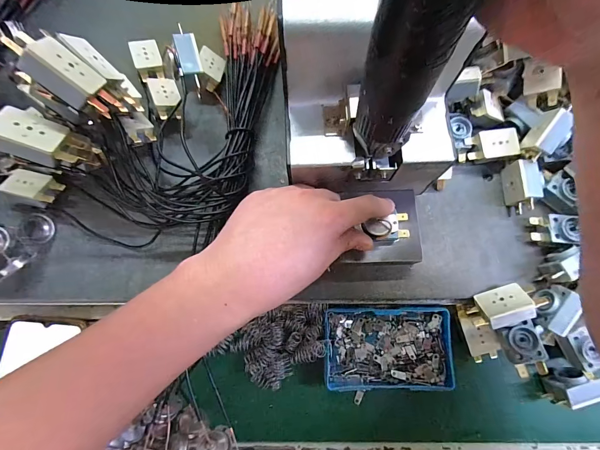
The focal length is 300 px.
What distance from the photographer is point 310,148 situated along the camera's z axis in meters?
0.233

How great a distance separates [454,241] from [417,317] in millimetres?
82

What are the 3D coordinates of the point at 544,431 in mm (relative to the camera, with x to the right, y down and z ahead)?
(222, 188, 276)

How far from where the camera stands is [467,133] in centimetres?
30.1

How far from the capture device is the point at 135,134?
29.4 centimetres

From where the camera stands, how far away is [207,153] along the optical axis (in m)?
0.315

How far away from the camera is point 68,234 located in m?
0.296

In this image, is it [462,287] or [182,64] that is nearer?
[182,64]

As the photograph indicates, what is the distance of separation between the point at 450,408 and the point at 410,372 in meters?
0.060

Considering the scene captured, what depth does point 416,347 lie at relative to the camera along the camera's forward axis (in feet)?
0.947

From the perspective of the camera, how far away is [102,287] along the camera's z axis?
28.4 cm

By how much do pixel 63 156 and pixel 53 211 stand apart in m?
0.111

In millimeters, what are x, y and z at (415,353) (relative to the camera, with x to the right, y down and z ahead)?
(109, 122, 287)

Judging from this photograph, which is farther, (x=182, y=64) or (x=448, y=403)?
(x=448, y=403)

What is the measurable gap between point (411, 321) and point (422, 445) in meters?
0.110

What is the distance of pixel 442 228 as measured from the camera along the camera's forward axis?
0.972 ft

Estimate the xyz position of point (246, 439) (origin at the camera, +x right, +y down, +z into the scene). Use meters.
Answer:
(-0.050, 0.200, 0.283)

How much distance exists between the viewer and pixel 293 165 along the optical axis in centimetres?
22.8

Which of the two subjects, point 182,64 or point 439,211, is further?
point 439,211

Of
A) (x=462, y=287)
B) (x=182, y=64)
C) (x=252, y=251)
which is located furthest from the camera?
(x=462, y=287)

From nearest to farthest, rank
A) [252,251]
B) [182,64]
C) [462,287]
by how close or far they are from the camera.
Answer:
[252,251] → [182,64] → [462,287]
